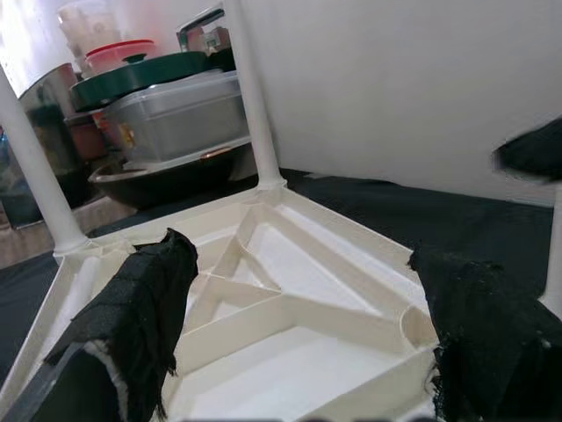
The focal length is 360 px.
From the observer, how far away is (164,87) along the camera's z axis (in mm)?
682

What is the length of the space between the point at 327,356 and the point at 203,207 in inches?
15.36

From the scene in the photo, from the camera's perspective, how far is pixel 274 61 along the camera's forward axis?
72.8cm

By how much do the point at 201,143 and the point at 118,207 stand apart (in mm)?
289

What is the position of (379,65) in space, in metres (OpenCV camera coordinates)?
(0.147, -0.224, 0.550)

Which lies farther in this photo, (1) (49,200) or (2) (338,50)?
(2) (338,50)

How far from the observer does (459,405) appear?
78 mm

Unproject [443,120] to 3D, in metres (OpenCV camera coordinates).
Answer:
(0.224, -0.126, 0.502)

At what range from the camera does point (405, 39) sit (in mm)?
504

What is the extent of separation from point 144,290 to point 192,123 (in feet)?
2.233

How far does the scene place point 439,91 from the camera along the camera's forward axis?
49.3cm

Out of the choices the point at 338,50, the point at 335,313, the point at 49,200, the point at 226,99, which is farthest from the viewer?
the point at 226,99

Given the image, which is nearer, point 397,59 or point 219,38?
point 397,59

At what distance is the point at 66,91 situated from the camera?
0.921 metres

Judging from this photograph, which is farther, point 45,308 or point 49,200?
point 49,200

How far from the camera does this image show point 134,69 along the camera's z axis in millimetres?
685

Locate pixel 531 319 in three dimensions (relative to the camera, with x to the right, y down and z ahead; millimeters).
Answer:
(43, 19, 62)

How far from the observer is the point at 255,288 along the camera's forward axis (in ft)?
1.011

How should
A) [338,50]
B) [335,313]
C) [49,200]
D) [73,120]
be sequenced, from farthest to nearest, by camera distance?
[73,120] → [338,50] → [49,200] → [335,313]

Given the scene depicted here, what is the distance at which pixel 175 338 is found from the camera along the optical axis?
0.086 m

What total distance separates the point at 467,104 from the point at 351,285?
31.3 centimetres

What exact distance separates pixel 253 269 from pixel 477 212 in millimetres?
280

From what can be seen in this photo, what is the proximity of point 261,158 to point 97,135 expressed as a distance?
1.923 ft
